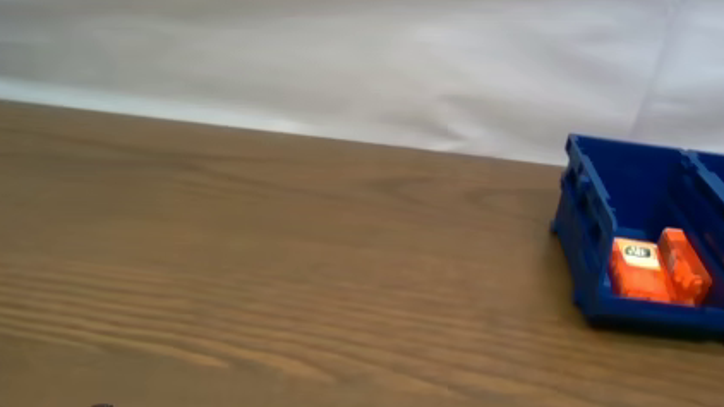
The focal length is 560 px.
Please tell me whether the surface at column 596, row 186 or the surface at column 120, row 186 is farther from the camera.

surface at column 120, row 186

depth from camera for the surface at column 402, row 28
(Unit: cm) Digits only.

55.5

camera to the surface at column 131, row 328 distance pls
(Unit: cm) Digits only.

34.0

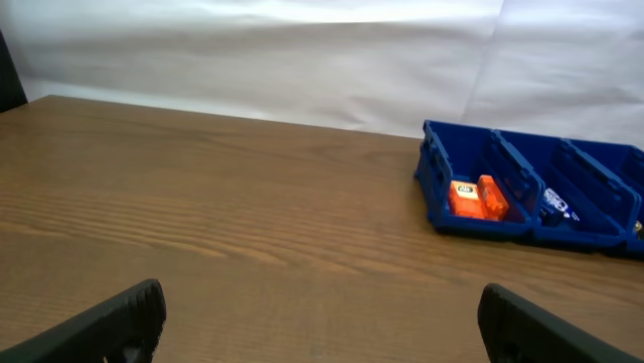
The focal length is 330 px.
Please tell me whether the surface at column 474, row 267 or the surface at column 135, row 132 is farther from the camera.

surface at column 135, row 132

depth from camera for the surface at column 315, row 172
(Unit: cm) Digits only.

47.1

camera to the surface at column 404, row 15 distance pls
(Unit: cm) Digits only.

49.9

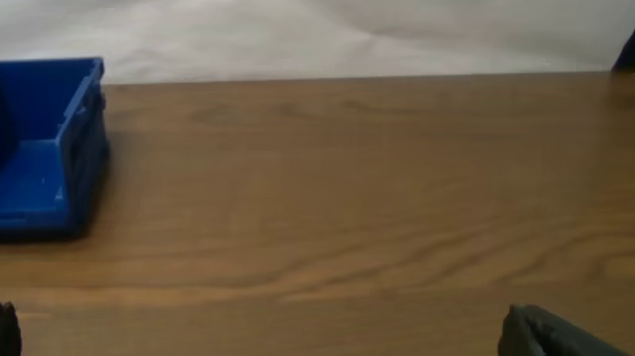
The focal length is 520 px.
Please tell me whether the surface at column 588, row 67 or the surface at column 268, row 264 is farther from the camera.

surface at column 588, row 67

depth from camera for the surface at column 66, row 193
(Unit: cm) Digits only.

32.9

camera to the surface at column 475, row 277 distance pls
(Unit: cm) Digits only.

35.9

